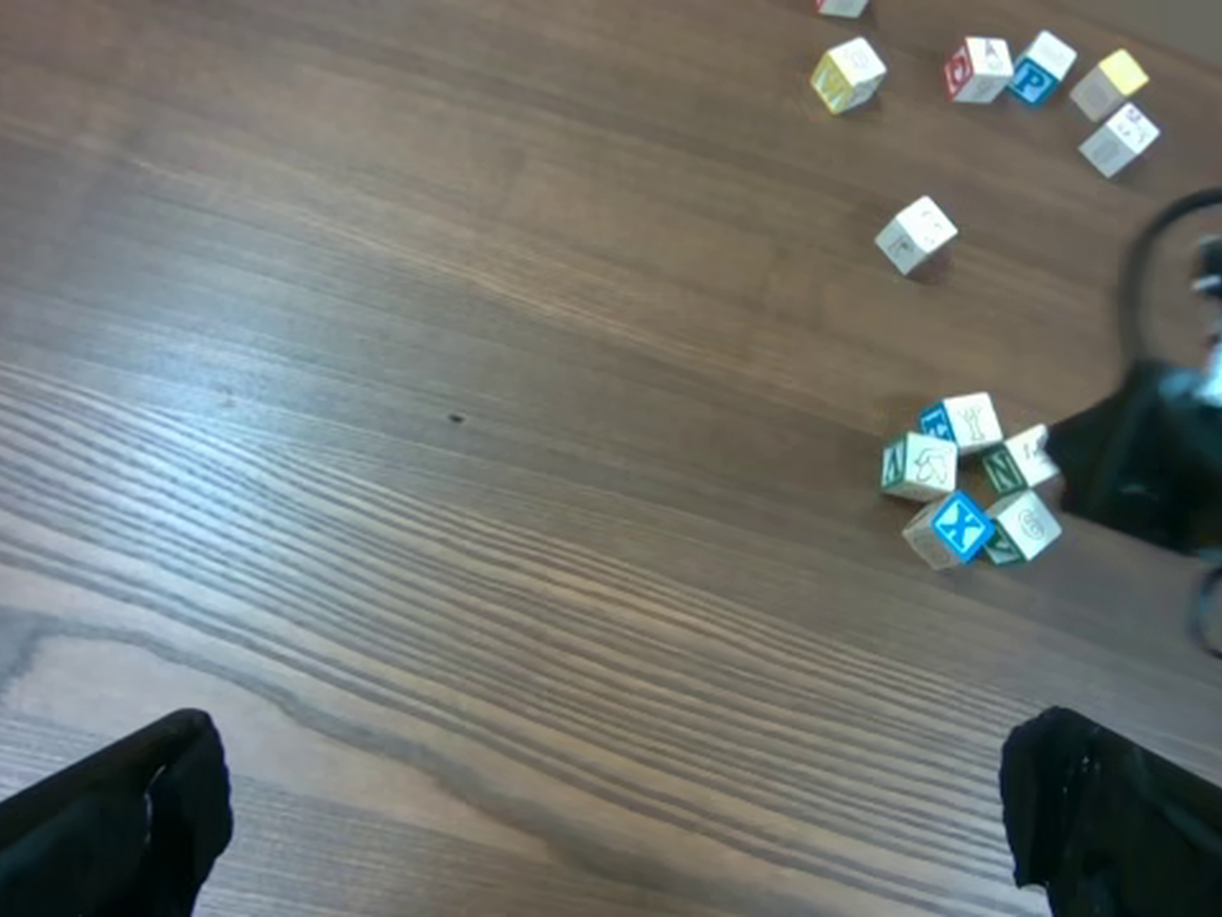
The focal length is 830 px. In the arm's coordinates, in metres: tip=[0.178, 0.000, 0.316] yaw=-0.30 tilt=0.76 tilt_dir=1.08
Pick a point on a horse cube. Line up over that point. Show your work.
Horse cube: at (948, 533)
Spot straight below the gripper: (510, 716)
Error right in the image: about 0.228 m
Error up in the image: about 0.095 m
Image right, in the arm's axes = (cos(yaw), sin(yaw)) = (cos(-0.30), sin(-0.30)) = (0.955, -0.296)
Image up, in the arm's axes = (-sin(yaw), cos(yaw)) = (0.296, 0.955)
Move = error right * image right + error up * image up = 0.228 * (0.955, -0.296) + 0.095 * (0.296, 0.955) = (0.246, 0.023) m
Goal = tip + move = (0.178, 0.000) + (0.246, 0.023) = (0.424, 0.023) m
Distance to move = sqrt(0.246^2 + 0.023^2) = 0.247 m
Already lined up (within 0.02 m)? 0.247 >= 0.02, so no
